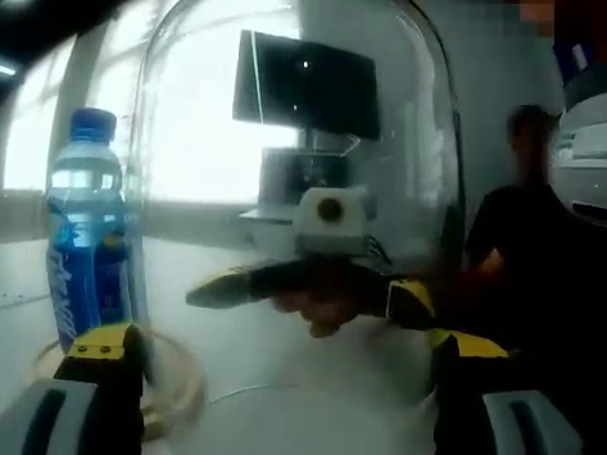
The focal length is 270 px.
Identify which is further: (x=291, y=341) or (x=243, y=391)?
(x=291, y=341)

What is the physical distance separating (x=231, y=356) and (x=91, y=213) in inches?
7.87

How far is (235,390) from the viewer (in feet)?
0.662

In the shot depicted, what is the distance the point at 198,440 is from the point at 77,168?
200mm

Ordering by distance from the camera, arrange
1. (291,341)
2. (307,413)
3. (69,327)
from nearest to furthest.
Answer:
1. (69,327)
2. (307,413)
3. (291,341)

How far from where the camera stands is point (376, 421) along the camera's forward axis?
166mm

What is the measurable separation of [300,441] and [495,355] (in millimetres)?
145

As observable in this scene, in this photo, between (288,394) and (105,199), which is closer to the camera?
(105,199)

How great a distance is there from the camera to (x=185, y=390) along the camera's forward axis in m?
0.173

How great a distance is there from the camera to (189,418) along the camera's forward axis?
0.153 metres

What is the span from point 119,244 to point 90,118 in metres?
0.095

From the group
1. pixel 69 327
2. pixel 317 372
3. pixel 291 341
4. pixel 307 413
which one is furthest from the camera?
pixel 291 341

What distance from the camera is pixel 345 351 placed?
0.924 feet

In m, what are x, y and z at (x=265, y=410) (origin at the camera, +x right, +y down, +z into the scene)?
(-0.028, 0.146, 0.178)

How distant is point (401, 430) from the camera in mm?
152

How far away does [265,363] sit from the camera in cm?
25.2

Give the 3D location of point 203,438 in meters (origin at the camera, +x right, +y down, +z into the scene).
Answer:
(-0.066, 0.148, 0.136)

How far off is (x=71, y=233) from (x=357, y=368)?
10.80 inches

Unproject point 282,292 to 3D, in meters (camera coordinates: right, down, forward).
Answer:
(-0.017, 0.055, 0.225)

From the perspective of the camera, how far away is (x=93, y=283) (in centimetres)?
14.2

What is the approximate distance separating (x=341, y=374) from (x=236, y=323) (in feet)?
0.550

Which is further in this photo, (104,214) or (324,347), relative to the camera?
(324,347)

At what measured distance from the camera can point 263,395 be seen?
19.9 centimetres
